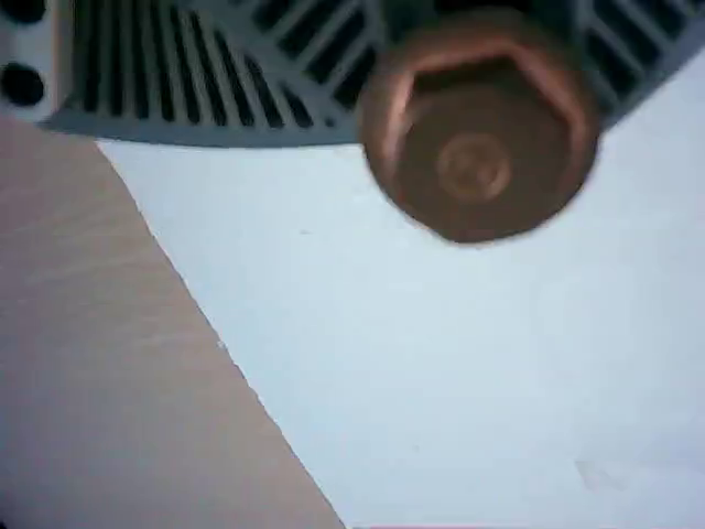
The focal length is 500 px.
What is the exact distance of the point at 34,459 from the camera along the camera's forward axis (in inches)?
7.72

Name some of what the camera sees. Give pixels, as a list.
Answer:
- bolt [476, 144]

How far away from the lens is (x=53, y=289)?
235 mm

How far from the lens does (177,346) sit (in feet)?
0.795
